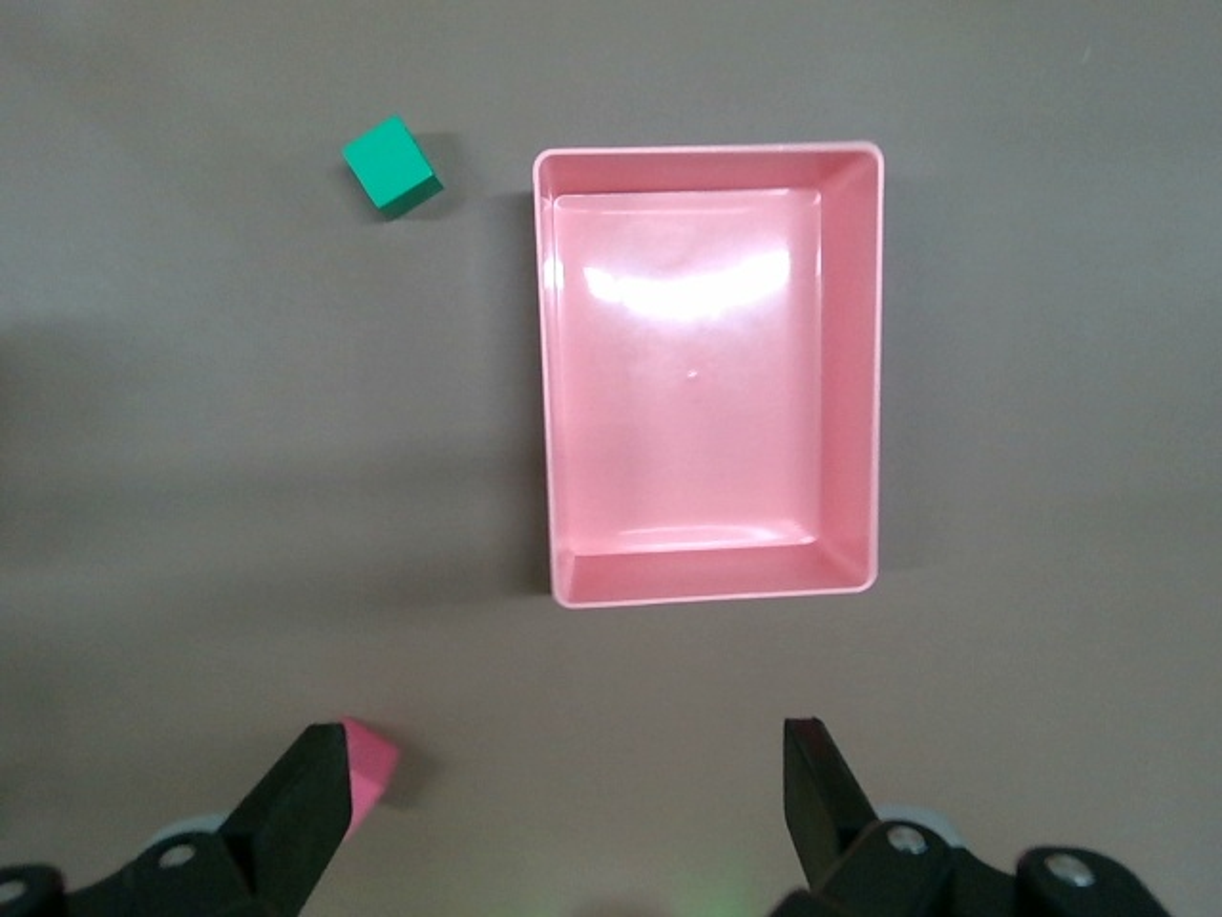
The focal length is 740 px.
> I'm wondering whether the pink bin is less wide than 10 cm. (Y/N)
N
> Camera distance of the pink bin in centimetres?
59.2
